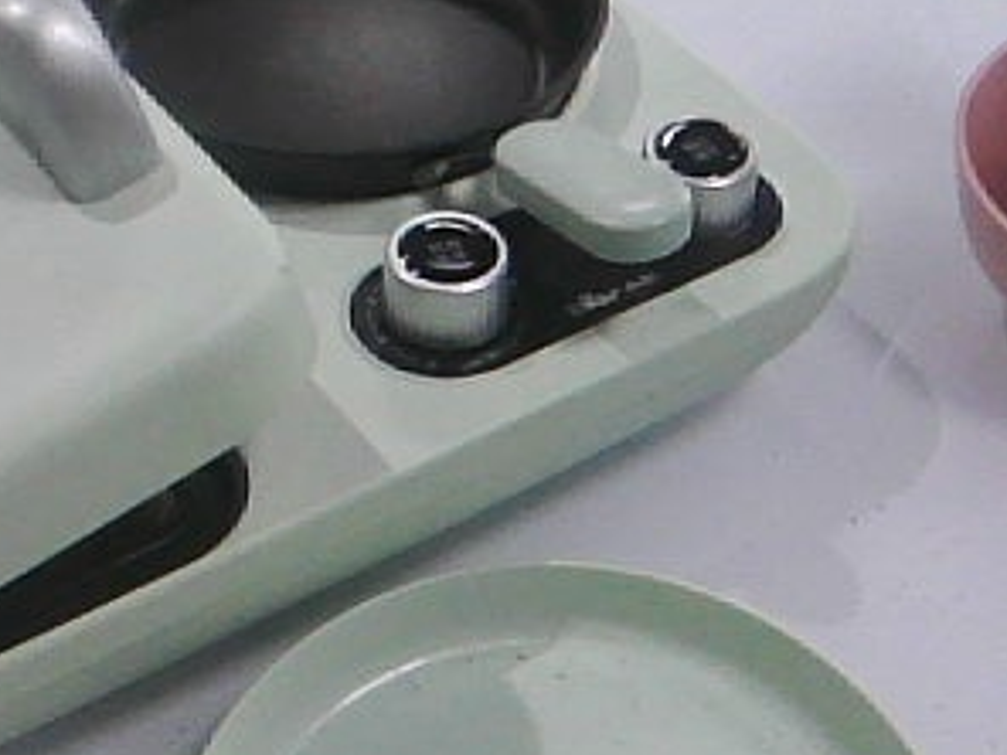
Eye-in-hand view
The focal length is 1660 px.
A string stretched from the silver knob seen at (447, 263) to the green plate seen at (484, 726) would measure 5 inches.
